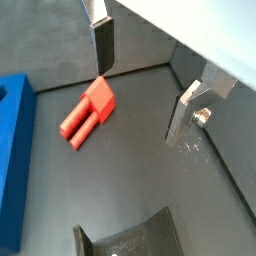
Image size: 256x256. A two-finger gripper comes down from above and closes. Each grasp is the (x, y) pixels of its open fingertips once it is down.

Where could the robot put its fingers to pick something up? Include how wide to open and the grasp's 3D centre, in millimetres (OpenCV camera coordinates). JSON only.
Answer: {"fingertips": [[76, 101], [107, 119]], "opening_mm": 71, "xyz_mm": [-62, -26, 290]}

